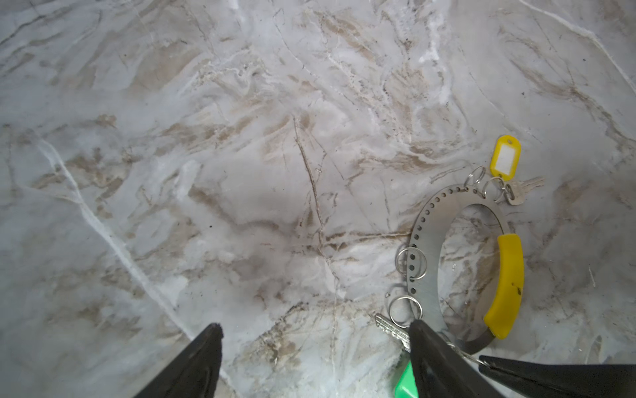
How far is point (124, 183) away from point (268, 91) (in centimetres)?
12.9

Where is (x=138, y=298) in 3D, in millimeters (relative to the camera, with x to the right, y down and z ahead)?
(-116, 55, 147)

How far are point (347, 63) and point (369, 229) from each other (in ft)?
0.490

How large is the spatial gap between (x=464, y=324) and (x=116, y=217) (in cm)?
27.3

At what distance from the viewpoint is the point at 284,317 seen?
159mm

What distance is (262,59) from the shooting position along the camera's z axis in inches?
7.81

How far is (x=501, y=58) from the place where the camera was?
0.247 m

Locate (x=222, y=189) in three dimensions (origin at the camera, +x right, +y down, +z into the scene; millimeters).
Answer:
(-69, -14, 170)

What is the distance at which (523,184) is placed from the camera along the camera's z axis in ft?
0.709

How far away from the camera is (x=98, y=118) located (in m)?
0.166

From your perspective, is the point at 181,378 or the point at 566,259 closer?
the point at 181,378

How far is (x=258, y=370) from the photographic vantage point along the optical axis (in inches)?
5.89

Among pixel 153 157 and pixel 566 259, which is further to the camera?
pixel 566 259

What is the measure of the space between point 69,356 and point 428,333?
204 mm

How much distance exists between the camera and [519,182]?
0.216 meters

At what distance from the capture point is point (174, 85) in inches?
7.10

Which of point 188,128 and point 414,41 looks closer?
point 188,128
